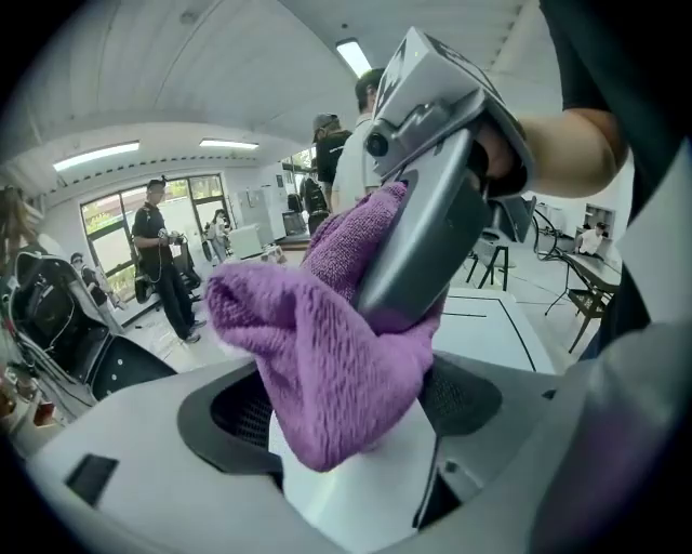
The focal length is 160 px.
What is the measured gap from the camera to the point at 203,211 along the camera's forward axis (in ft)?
11.682

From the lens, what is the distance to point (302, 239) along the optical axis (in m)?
4.835

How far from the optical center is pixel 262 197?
466.5 centimetres

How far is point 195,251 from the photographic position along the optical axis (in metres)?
3.116

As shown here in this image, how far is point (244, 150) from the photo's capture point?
141.30 inches

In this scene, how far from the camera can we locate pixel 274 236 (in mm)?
5245

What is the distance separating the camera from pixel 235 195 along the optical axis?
3.810m

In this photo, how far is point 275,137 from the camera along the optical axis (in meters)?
2.948
